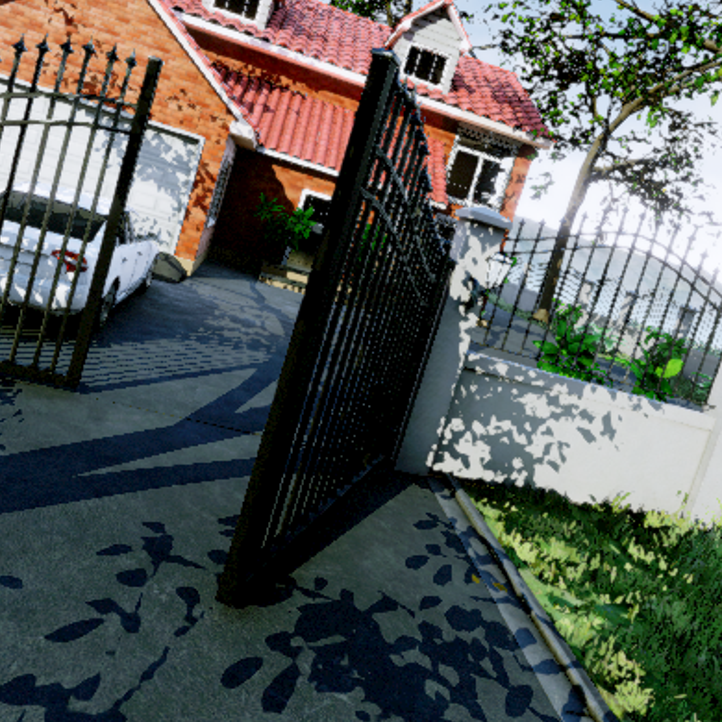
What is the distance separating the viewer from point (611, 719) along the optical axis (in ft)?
11.3

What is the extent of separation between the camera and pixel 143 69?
438 inches

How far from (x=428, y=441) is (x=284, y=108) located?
44.9 ft

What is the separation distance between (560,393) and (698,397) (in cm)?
1348

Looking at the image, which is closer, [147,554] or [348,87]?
[147,554]

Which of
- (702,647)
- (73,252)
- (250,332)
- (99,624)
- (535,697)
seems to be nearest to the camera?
(99,624)

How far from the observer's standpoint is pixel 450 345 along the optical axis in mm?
5620

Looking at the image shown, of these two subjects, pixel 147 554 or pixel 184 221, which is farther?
pixel 184 221

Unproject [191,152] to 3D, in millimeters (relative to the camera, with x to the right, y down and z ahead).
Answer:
(-3528, -4388, 11814)

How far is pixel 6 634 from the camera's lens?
2.80 m

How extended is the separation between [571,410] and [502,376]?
839 mm

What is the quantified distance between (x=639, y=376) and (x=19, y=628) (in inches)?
255

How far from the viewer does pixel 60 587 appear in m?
3.15

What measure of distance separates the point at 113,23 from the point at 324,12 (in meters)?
11.2

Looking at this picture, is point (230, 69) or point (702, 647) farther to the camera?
point (230, 69)

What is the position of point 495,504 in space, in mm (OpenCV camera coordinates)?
(1276, 1301, 5894)

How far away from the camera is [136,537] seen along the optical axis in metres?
3.70

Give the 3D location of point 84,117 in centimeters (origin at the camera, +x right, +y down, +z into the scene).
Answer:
(-557, -494, 1132)

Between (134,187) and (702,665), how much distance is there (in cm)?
1174

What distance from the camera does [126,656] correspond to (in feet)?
9.48

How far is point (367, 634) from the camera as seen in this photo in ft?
11.6

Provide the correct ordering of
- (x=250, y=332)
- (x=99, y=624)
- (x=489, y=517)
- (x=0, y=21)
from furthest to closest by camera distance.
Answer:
(x=0, y=21)
(x=250, y=332)
(x=489, y=517)
(x=99, y=624)

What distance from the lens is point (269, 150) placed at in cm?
1529
